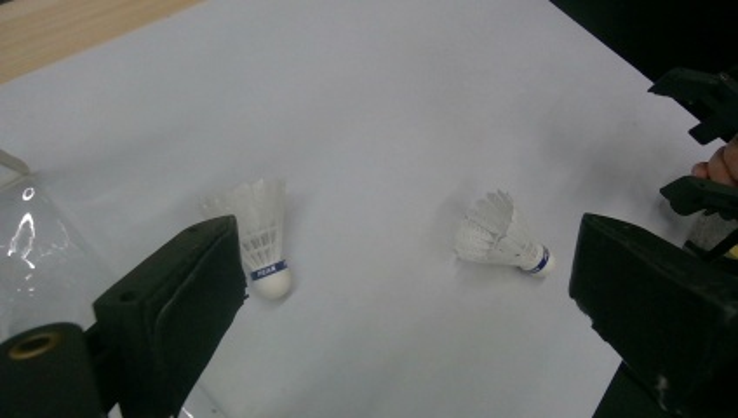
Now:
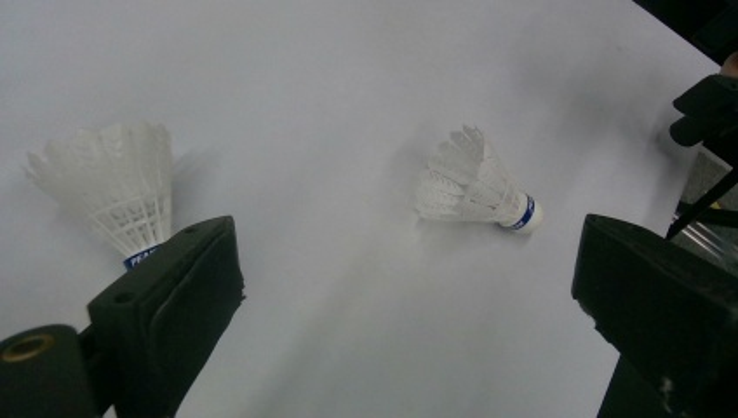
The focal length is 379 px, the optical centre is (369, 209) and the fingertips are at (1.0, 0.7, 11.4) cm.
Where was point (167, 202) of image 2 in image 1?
[280, 233]
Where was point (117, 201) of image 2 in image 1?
[253, 232]
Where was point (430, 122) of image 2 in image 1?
[470, 182]
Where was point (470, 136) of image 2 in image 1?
[502, 197]
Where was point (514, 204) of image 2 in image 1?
[532, 253]
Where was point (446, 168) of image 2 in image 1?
[481, 218]
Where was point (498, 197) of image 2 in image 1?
[520, 248]
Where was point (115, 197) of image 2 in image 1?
[249, 230]
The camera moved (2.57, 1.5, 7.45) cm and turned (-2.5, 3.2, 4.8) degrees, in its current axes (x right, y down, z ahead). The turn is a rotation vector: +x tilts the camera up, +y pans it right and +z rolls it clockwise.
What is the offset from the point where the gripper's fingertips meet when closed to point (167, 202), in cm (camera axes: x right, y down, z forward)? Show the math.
Same point in image 1: (280, 233)
Lens distortion: small
Without the rotation = (280, 233) rotated by (2.5, -3.2, -4.8) degrees = (259, 225)
Parallax in x = 259 - 167 = 92 px
Pixels from centre = 259 - 369 = -110 px
Depth = (focal length * move right - pixels from centre * move ahead) / parallax = (379 * 2.57 - (-110) * 7.45) / 92 = (974.03 - (-819.5)) / 92 = 1793.53 / 92 = 19.5 cm
Right of the camera = (x - centre x) * depth / focal length = (167 - 369) * 19.5 / 379 = -10.4 cm
Down from the camera = (y - centre y) * depth / focal length = (202 - 209) * 19.5 / 379 = -0.4 cm
Offset = (right, down, depth) - fingertips = (-10.4, -0.4, 19.5) - (1.0, 0.7, 11.4) = (-11.4, -1.1, 8.1) cm
Would closing now pinch that exact spot? no
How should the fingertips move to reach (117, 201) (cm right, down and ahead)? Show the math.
Same point in image 1: (253, 232)
Lens distortion: small
Without the rotation = (253, 232) rotated by (2.5, -3.2, -4.8) degrees = (231, 226)
Parallax in x = 231 - 117 = 114 px
Pixels from centre = 231 - 369 = -138 px
Depth = (focal length * move right - pixels from centre * move ahead) / parallax = (379 * 2.57 - (-138) * 7.45) / 114 = (974.03 - (-1028.1)) / 114 = 2002.13 / 114 = 17.6 cm
Right of the camera ≈ -11.9 cm
Down from the camera ≈ -0.4 cm
Offset = (right, down, depth) - fingertips = (-11.9, -0.4, 17.6) - (1.0, 0.7, 11.4) = (-12.9, -1.1, 6.2) cm
Would closing now pinch that exact spot? no
